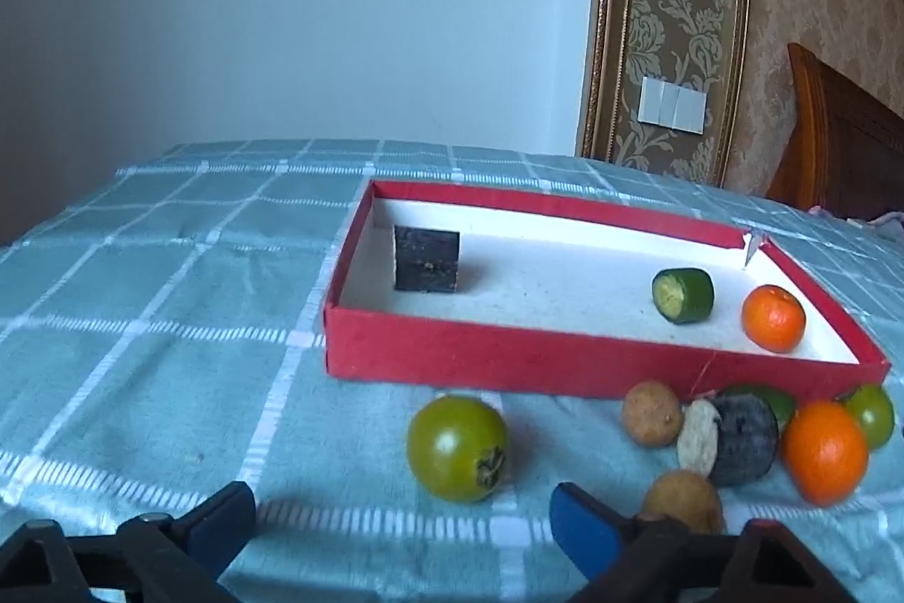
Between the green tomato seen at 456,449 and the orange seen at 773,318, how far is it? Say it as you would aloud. twenty-three centimetres
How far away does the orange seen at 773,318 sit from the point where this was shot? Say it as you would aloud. twenty-five centimetres
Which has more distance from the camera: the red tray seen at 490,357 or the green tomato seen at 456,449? the red tray
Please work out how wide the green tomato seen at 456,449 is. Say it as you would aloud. three centimetres
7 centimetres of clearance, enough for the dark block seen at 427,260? yes
